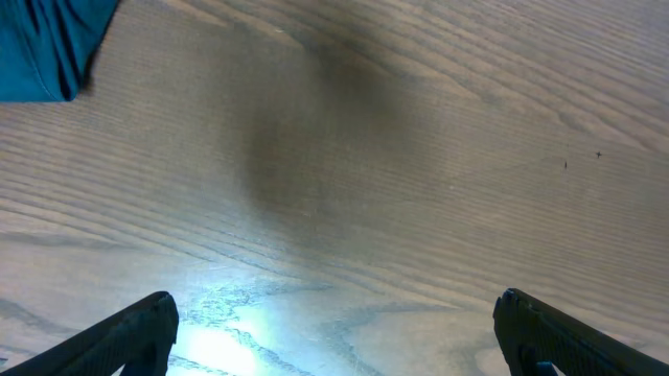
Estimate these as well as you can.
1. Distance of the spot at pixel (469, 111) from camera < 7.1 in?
no
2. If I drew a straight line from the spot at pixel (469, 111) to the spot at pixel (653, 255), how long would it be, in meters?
approximately 0.225 m
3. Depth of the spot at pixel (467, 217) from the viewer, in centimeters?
approximately 28.9 cm
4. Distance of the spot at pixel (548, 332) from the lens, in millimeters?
approximately 73 mm
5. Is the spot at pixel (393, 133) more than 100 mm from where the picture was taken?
yes
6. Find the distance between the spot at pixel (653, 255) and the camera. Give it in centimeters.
approximately 31.7 cm
